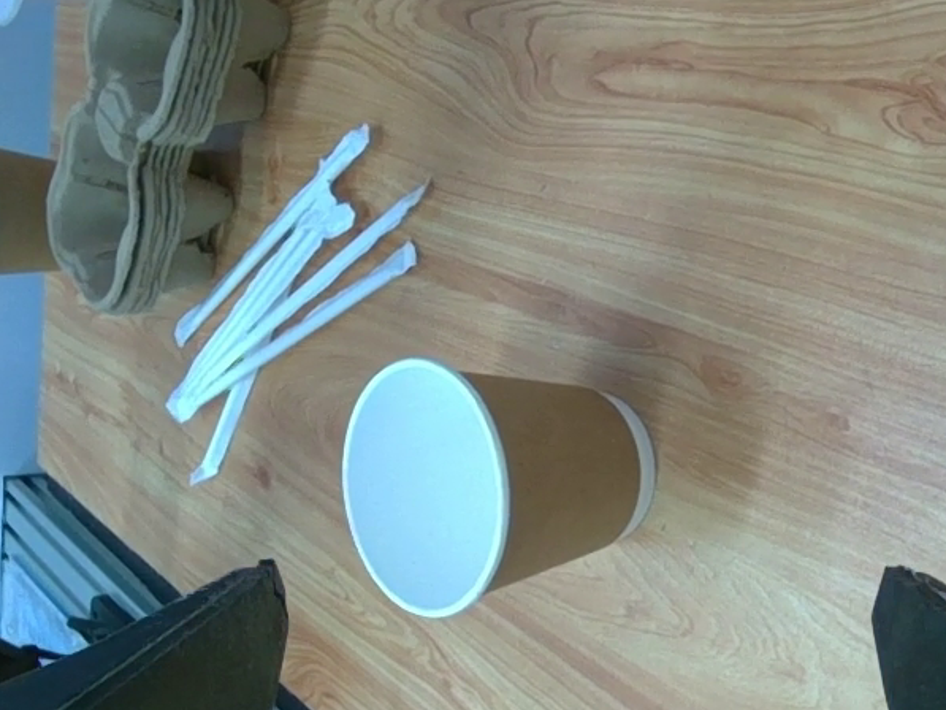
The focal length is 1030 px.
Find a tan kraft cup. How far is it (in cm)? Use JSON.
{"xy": [498, 469], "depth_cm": 32.0}
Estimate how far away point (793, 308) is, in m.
0.349
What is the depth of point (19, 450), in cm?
89.8
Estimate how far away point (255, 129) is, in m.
0.570
